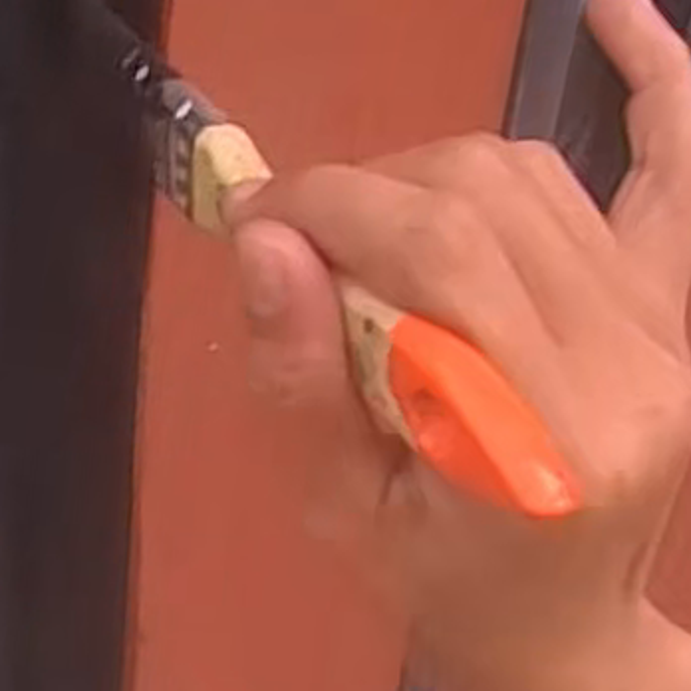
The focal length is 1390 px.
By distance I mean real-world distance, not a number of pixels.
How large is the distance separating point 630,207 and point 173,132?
0.279 feet

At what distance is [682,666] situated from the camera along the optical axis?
0.290 metres

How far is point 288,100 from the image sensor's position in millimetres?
365

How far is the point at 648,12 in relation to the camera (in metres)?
0.260

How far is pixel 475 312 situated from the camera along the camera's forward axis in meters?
0.215

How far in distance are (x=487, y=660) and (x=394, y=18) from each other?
17.7cm

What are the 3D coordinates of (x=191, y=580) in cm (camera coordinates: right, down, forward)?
(-4.7, 7.2, 41.6)

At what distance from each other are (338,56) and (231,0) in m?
0.034

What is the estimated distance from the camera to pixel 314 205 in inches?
8.95

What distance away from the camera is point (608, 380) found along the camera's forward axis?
0.227 meters

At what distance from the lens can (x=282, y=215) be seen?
23.0 cm

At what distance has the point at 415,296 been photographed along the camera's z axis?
0.218 meters

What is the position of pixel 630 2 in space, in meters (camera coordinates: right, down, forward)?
(0.049, -0.060, 0.261)

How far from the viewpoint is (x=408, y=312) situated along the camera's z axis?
8.63 inches

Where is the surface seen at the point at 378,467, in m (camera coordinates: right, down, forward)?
(0.005, 0.021, 0.244)

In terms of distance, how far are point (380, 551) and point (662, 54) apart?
0.100 m
